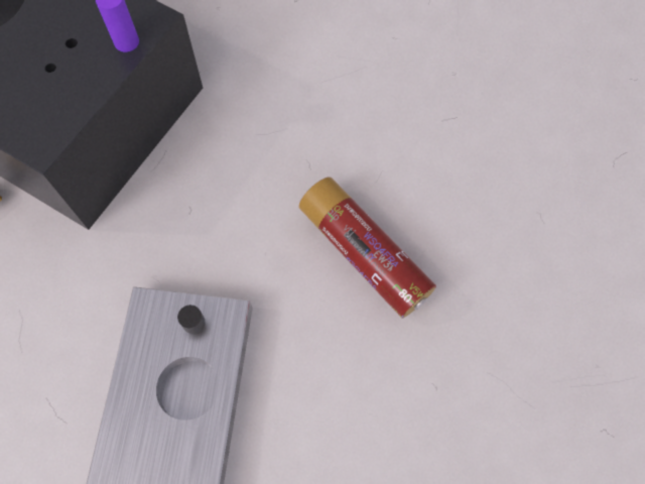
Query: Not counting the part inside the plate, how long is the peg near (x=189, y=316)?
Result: 1.0 cm.
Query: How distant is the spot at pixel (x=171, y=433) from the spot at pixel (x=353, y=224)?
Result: 11.5 cm.
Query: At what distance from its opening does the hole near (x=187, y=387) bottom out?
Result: 0.9 cm.
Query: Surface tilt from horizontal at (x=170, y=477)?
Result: 0 deg.
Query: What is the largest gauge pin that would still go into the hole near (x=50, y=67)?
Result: 0.5 cm.
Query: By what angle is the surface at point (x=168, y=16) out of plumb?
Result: 90 deg.
